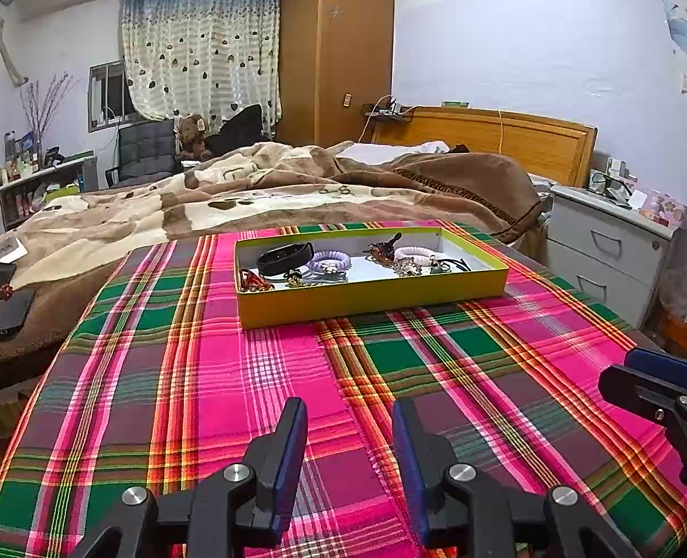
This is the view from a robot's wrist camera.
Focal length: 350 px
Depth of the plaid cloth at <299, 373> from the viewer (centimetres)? About 23.5 centimetres.
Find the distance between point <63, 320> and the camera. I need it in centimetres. About 40.9 centimetres.
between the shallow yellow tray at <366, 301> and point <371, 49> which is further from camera Point <371, 49>.
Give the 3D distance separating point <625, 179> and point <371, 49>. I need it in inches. About 70.4 inches.
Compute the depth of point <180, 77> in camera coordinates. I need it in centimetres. About 210.7 centimetres.
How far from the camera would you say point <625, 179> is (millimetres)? About 882 millimetres.
